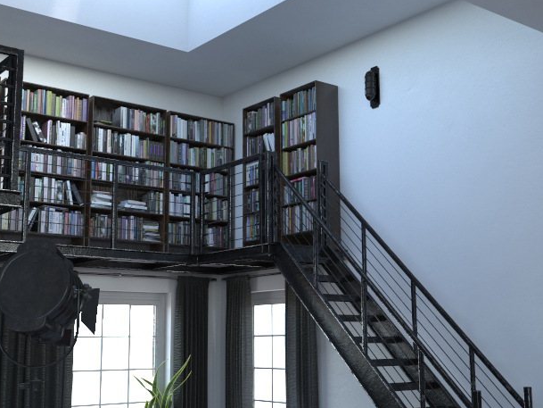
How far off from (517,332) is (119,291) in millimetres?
4234

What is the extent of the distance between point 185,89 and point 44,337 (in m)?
6.18

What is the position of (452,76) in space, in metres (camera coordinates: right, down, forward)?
(1.52, -1.07, 6.64)

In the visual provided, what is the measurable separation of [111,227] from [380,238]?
8.09ft

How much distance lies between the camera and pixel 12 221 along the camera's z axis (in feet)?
24.1

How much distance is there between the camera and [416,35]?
7.01m

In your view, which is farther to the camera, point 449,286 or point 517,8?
point 449,286

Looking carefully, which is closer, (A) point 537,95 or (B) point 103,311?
(A) point 537,95

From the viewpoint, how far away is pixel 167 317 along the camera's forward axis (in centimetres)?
862

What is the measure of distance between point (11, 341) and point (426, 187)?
407 centimetres

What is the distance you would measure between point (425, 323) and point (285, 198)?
6.53 feet

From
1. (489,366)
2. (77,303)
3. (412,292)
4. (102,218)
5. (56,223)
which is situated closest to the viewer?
(77,303)

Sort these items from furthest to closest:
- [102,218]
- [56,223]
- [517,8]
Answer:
[102,218] → [56,223] → [517,8]

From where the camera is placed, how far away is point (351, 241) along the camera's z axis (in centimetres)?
699

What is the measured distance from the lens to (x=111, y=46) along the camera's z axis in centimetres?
774

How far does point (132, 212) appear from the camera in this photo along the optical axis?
817 cm

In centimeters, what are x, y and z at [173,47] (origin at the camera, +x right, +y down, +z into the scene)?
(-97, -154, 779)

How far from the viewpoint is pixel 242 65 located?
8.29 metres

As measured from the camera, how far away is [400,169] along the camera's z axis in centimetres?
700

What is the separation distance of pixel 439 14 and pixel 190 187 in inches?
114

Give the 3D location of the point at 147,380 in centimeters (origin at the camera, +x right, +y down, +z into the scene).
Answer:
(-131, 186, 834)

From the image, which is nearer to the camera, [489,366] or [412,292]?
[489,366]

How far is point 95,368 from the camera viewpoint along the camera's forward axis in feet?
26.6
